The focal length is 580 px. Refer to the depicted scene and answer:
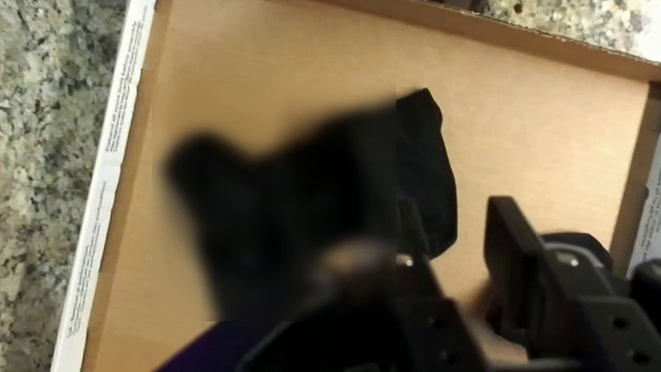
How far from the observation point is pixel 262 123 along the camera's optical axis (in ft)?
1.41

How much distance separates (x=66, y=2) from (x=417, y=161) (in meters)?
0.28

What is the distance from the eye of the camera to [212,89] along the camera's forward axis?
42.6 centimetres

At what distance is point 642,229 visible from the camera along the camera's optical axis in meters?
0.43

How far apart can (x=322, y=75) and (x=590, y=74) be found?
0.667 feet

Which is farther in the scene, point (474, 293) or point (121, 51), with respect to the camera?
point (474, 293)

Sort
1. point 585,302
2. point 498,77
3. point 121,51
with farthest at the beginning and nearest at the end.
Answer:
point 498,77, point 121,51, point 585,302

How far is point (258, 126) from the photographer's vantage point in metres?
0.43

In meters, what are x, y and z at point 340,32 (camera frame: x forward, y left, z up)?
(0.425, -0.007, 0.113)

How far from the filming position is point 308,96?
1.405ft

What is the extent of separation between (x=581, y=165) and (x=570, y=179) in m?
0.01

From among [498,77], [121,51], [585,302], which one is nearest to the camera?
[585,302]

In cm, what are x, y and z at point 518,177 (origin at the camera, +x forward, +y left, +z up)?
(43.8, -14.4, 0.6)

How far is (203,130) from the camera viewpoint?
16.79 inches

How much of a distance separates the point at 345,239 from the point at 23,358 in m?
0.26

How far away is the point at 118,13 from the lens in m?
0.43

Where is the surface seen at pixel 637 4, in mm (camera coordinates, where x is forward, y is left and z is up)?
(435, -235, 139)

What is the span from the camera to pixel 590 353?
0.310ft

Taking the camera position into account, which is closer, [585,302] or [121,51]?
[585,302]

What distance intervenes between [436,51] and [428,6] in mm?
39

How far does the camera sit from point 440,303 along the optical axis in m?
0.10

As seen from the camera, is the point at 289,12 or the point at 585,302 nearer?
the point at 585,302

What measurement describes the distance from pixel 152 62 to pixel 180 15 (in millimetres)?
40
